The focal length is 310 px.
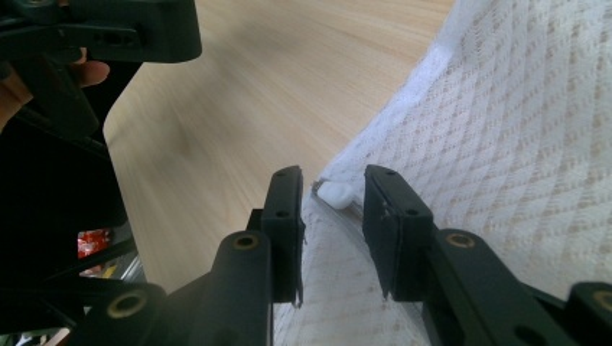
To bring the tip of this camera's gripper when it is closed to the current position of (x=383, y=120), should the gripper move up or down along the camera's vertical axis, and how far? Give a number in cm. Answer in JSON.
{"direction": "up", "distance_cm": 3.0}

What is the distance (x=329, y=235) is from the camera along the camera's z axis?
0.431 ft

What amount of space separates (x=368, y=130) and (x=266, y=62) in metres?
0.097

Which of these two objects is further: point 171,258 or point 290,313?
point 171,258

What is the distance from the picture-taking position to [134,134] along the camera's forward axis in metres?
0.280

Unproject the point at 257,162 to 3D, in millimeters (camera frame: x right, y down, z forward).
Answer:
(-27, -6, 177)

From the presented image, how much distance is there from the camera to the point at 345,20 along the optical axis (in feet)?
0.569

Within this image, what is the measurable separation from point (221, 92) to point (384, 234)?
179 millimetres

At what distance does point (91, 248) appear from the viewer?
4.590 feet

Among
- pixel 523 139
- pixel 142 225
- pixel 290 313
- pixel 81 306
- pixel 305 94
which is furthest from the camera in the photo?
pixel 81 306

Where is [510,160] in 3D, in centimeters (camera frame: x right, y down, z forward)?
(6.8, -0.4, 10.4)

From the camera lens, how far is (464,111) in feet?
0.390

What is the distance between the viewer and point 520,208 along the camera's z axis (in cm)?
9.6

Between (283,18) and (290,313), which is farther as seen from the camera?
(283,18)

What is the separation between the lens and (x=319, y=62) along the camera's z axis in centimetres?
17.4

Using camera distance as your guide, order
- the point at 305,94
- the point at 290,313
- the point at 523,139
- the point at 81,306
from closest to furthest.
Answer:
the point at 523,139 → the point at 290,313 → the point at 305,94 → the point at 81,306

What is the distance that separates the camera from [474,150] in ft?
0.368

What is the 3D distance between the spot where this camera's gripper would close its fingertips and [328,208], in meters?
0.021

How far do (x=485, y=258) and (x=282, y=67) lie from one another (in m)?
0.163

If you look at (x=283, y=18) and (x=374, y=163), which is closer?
(x=374, y=163)

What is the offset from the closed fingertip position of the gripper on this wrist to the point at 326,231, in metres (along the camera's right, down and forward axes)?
(0.000, 0.019, 0.023)

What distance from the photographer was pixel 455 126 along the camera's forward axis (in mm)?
119

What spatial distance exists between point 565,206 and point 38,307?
148.8 cm

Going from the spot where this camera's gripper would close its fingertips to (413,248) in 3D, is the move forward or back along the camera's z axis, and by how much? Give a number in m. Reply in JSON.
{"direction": "back", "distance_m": 0.043}

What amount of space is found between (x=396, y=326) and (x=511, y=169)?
63 millimetres

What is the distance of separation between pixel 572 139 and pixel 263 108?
0.145 metres

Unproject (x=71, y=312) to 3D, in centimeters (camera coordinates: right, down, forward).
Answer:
(-86.1, 51.4, 114.4)
